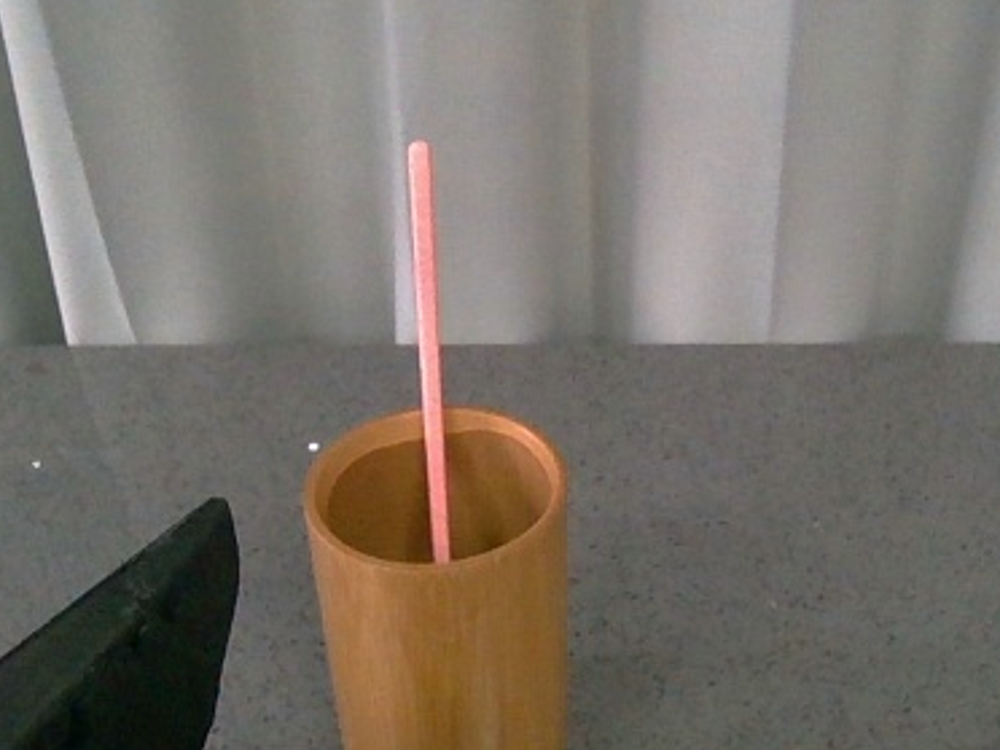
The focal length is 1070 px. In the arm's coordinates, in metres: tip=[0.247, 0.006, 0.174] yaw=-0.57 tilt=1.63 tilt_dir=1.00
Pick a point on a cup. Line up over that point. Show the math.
Cup: at (444, 651)
Going straight down, the gripper lands: below the image
Gap right in the image ≈ -0.051 m
Gap up in the image ≈ 0.159 m
Image right, in the arm's axes = (cos(yaw), sin(yaw)) = (cos(-0.57), sin(-0.57)) = (0.842, -0.540)
Image up, in the arm's axes = (-sin(yaw), cos(yaw)) = (0.540, 0.842)
Move = gap right * image right + gap up * image up = -0.051 * (0.842, -0.540) + 0.159 * (0.540, 0.842) = (0.043, 0.161) m
Goal = tip + move = (0.247, 0.006) + (0.043, 0.161) = (0.290, 0.167) m
Length of the move = sqrt(0.043^2 + 0.161^2) = 0.167 m
Already lined up (within 0.02 m)? 0.167 >= 0.02, so no
